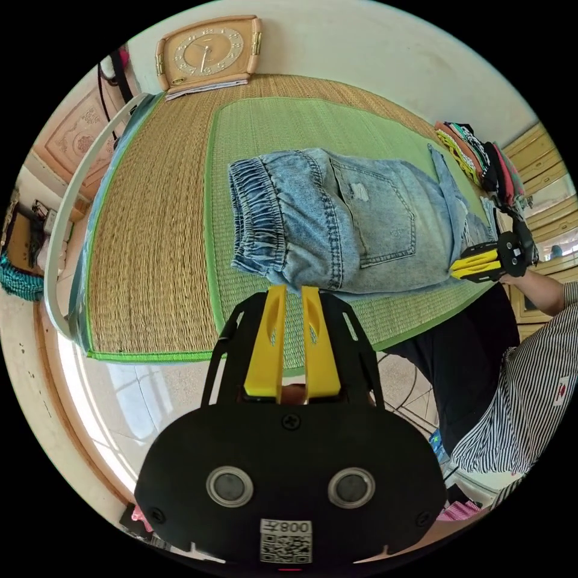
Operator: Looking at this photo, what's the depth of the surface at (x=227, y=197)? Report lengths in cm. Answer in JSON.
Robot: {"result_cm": 23.7}
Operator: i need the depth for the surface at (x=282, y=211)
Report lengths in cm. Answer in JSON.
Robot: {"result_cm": 19.7}
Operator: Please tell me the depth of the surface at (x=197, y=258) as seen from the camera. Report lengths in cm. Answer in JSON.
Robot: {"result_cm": 22.2}
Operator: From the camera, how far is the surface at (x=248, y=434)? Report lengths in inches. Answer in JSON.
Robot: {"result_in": 1.7}
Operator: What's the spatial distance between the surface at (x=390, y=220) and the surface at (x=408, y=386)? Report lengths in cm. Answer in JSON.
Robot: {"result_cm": 113.0}
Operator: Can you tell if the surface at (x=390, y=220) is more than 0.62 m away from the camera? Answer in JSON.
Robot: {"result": false}
